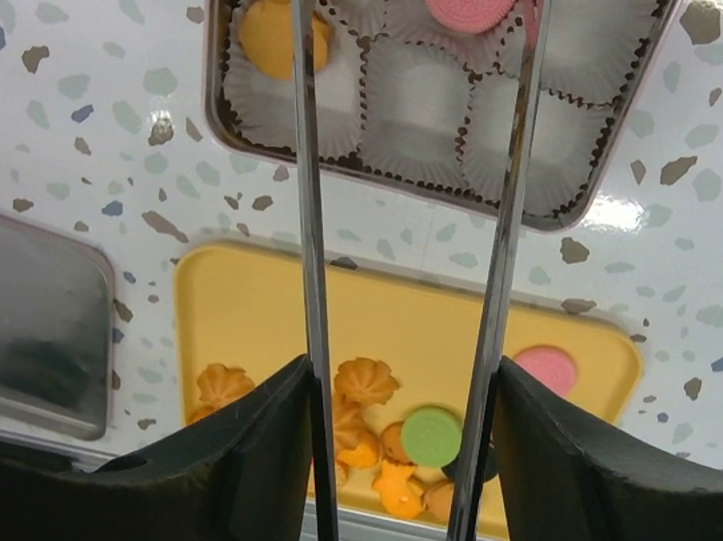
Q1. If you had to point to where the pink disc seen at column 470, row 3 isn't, would you point right or left of centre?
[A] right
[B] left
A1. [B] left

Q2. Would a depth camera at this viewpoint give the pink disc a greater depth reading than the orange cookie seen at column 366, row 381?
[A] no
[B] yes
A2. [A] no

Q3. Suppose a depth sensor read the pink disc as exactly as far away as the orange cookie, and the reading for the orange cookie was accurate. Was the reading for the pink disc too high or too low?
[A] too high
[B] too low
A3. [A] too high

